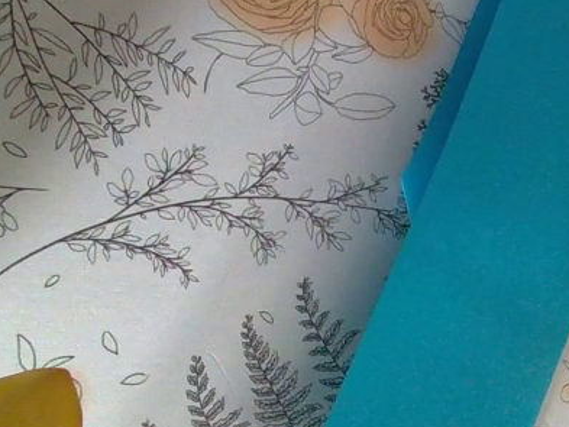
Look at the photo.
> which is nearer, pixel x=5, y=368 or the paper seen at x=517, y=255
Going with pixel x=5, y=368.
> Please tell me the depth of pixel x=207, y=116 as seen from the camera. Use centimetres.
15.8 cm, roughly.
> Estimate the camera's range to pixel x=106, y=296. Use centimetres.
Approximately 15.5 cm.
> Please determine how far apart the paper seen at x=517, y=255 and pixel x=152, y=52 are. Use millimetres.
That's roughly 130 mm.
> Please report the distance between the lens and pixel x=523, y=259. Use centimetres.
The camera is 18.4 cm from pixel x=523, y=259.
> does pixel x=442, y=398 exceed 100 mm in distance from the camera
yes
